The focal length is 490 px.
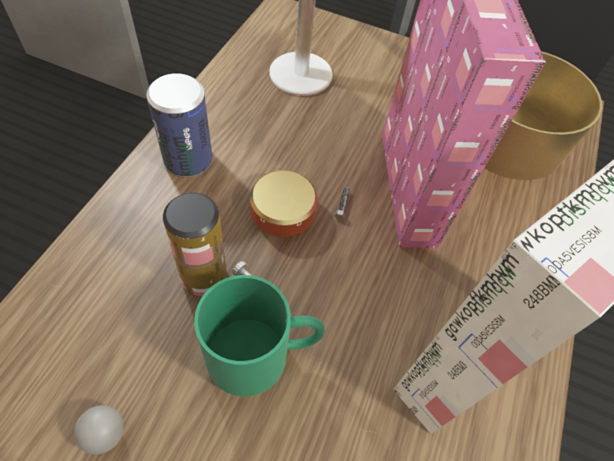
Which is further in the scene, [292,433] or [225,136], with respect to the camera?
[225,136]

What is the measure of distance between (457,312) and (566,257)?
101mm

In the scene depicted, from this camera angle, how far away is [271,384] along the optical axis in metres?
0.51

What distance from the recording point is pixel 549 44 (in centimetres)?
191.0

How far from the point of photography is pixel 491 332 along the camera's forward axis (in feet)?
1.08

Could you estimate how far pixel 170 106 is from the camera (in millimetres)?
558

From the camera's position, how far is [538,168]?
0.68 meters

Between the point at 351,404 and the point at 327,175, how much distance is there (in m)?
0.31

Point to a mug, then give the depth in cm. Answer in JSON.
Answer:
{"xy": [248, 333], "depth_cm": 54.1}

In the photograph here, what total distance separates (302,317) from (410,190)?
0.21m

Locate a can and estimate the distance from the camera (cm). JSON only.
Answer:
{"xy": [181, 124], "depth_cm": 57.4}

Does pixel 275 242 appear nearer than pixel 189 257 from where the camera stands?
No

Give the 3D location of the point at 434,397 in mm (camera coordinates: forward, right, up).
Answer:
(452, 118, -154)

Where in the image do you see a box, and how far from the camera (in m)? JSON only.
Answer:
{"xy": [521, 306], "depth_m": 0.294}

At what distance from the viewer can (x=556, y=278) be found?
0.854 ft

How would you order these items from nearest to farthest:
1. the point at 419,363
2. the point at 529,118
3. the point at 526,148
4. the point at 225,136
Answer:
the point at 419,363 < the point at 526,148 < the point at 225,136 < the point at 529,118

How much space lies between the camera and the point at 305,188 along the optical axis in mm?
618

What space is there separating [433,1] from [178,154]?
34.2cm

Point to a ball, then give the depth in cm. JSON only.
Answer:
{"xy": [98, 429], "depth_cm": 44.2}

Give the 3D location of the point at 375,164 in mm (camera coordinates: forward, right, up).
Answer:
(695, 97, 93)

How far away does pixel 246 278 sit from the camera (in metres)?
0.47
